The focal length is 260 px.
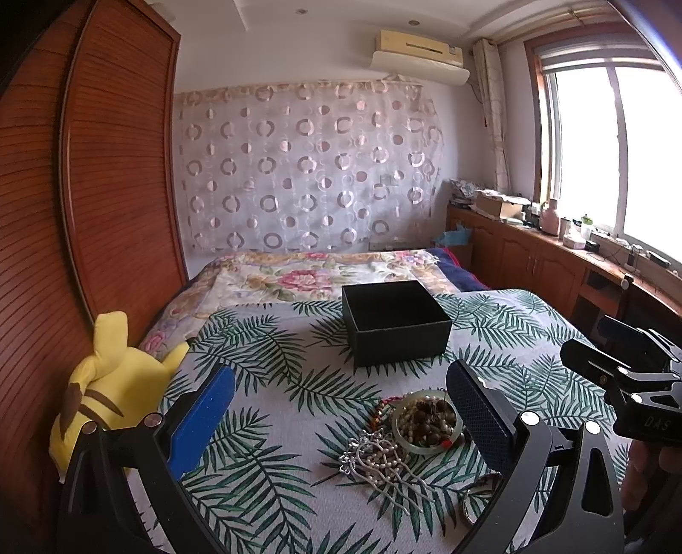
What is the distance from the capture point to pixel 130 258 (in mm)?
767

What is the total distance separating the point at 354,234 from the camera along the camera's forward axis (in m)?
2.251

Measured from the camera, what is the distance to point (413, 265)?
1440mm

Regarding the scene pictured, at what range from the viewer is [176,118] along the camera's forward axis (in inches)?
61.20

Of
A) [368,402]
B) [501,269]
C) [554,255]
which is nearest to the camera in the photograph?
[368,402]

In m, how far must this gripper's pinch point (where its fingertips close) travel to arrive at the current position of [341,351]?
0.231

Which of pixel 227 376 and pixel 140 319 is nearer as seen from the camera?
pixel 227 376

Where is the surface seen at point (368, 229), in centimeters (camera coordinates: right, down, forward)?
(24.5, -52.9, 224.6)

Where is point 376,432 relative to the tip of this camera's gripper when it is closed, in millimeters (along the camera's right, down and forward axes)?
(34, 102, 94)

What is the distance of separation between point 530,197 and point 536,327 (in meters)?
1.883

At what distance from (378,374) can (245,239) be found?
82.18 inches

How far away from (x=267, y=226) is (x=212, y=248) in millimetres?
541

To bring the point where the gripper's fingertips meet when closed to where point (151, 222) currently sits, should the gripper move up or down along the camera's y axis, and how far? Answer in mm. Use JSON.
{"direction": "up", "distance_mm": 333}

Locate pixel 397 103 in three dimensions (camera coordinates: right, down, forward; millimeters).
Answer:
(476, -1580, 1779)

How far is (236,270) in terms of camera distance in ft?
4.268

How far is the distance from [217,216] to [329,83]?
147.2 cm

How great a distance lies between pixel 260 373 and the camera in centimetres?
31.5

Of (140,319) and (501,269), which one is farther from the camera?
(501,269)

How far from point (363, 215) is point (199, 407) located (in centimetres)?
223.3

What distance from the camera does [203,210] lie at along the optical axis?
6.437ft

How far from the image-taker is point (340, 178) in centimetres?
203.0

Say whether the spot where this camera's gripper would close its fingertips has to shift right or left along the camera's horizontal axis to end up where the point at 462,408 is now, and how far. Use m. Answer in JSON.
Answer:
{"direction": "right", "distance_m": 0.050}

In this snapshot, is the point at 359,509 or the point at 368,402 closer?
the point at 359,509

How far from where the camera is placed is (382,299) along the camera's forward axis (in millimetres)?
422

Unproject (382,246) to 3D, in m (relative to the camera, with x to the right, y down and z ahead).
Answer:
(0.371, -0.392, 2.323)

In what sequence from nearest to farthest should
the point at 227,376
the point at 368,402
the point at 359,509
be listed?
the point at 227,376, the point at 359,509, the point at 368,402

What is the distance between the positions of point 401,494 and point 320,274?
3.971 feet
